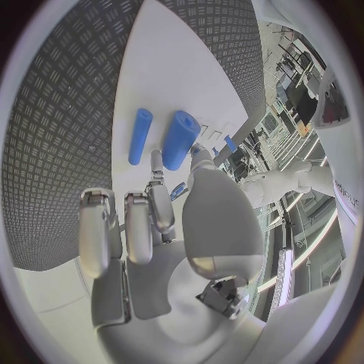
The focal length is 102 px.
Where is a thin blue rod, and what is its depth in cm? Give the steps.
Location: (140, 134)
Endpoints: (133, 164), (146, 109)
Span in the image = sqrt((146 - 133)^2 + (164 - 109)^2) = 57 px
Real span: about 5.0 cm
Depth = focal length * real span / span in the image = 102 * 5.0 / 57 = 8.9 cm
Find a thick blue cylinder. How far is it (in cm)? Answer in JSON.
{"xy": [180, 139], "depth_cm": 10.9}
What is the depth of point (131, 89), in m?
0.063
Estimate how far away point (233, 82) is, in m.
0.118
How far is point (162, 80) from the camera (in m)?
0.071
